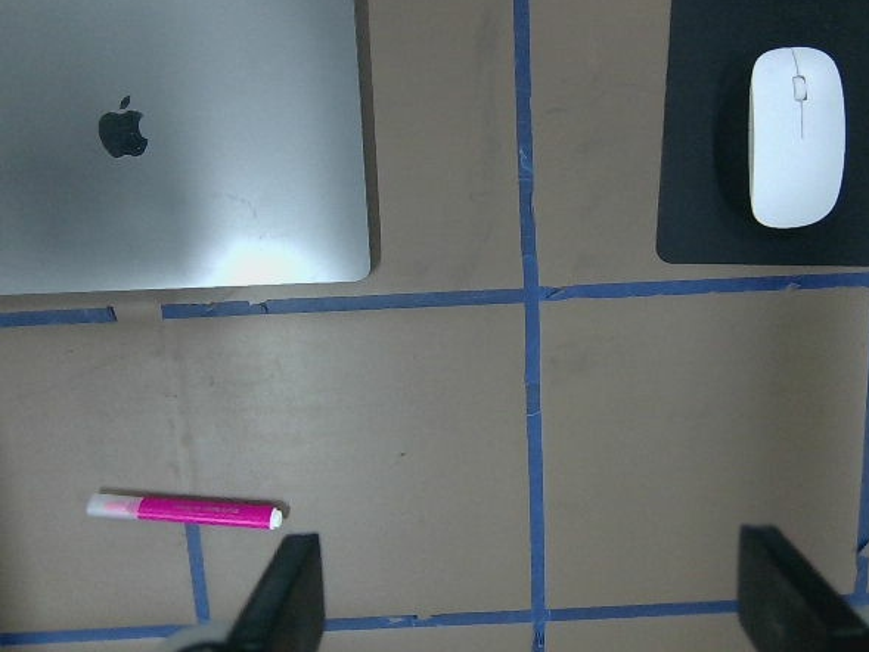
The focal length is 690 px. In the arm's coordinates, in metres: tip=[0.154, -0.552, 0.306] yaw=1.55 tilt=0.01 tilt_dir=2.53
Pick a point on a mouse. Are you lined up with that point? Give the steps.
Mouse: at (797, 137)
Spot straight below the gripper: (490, 336)
Offset right in the picture ≈ 0.190 m
Offset up in the picture ≈ 0.126 m
Picture right, in the arm's axes = (cos(yaw), sin(yaw)) = (cos(1.55), sin(1.55)) = (0.021, 1.000)
Picture up, in the arm's axes = (-sin(yaw), cos(yaw)) = (-1.000, 0.021)
Move = offset right * picture right + offset up * picture up = 0.190 * (0.021, 1.000) + 0.126 * (-1.000, 0.021) = (-0.122, 0.193) m
New position = tip + move = (0.154, -0.552) + (-0.122, 0.193) = (0.032, -0.359) m
Distance to move = sqrt((-0.122)^2 + 0.193^2) = 0.228 m
Lined up (within 0.02 m)? 0.228 >= 0.02, so no
